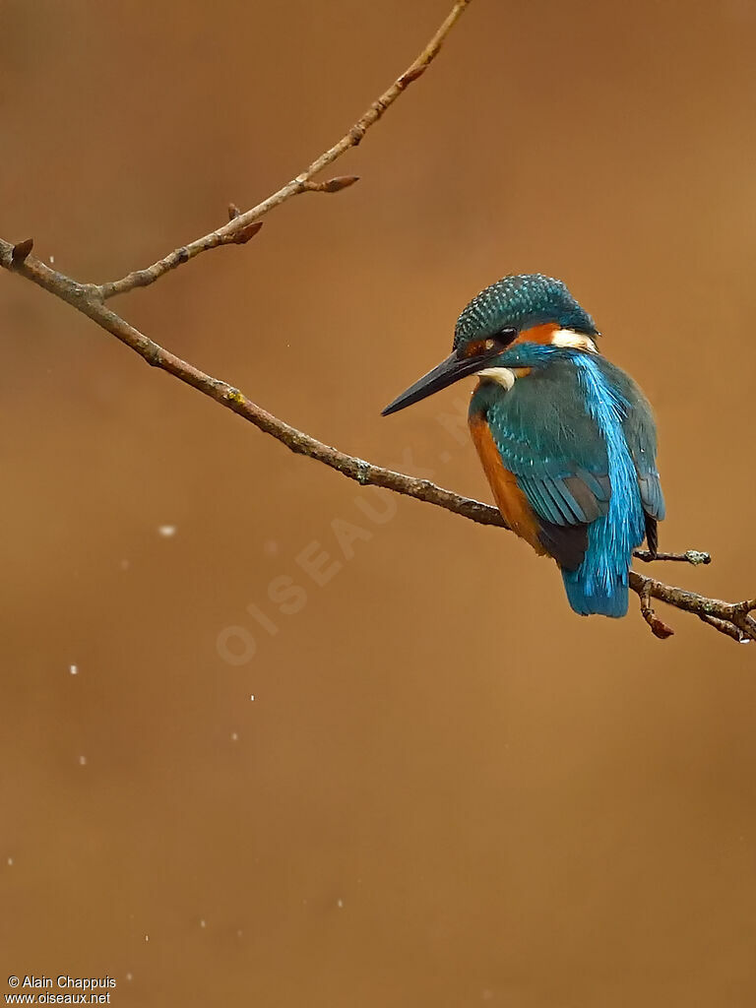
The breadth of the kingfisher at [555, 433] is about 5.8 cm.
The camera sees the kingfisher at [555, 433] at a depth of 55.1 cm.
